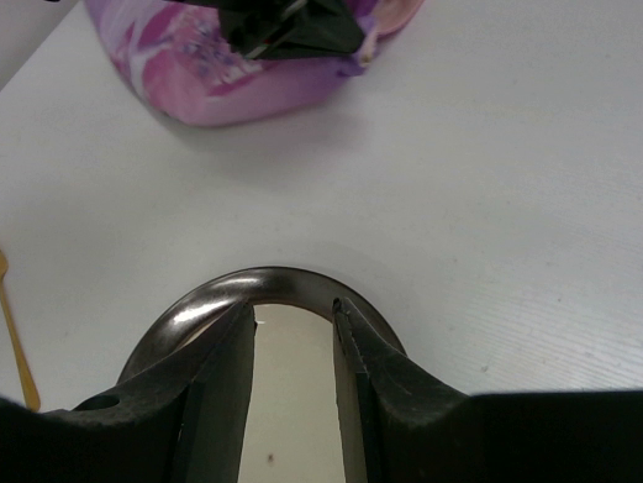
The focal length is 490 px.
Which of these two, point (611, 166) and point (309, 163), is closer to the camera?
point (611, 166)

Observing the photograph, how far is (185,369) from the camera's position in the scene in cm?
9.1

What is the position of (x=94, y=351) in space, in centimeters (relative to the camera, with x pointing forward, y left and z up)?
(40.5, 19.2, -9.3)

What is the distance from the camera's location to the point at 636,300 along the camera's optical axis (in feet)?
1.032

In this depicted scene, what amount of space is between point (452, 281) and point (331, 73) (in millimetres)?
194

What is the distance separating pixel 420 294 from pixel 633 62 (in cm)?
26.8

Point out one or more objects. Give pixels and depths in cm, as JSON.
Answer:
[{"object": "fork", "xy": [5, 313], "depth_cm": 44.5}, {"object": "placemat", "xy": [246, 78], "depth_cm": 41.2}]

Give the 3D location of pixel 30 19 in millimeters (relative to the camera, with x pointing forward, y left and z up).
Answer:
(638, 388, 296)

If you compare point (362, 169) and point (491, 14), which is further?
point (491, 14)

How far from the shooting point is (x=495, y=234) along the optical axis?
0.361 meters

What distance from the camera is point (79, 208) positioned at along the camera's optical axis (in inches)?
19.15

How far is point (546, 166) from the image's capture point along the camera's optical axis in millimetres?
378

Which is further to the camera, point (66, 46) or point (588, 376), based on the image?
point (66, 46)

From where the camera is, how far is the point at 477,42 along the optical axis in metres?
0.451

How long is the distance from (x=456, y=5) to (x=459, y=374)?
0.359 metres

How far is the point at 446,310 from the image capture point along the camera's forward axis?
0.335m

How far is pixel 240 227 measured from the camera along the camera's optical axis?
0.418m

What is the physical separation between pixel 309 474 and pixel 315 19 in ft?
0.997
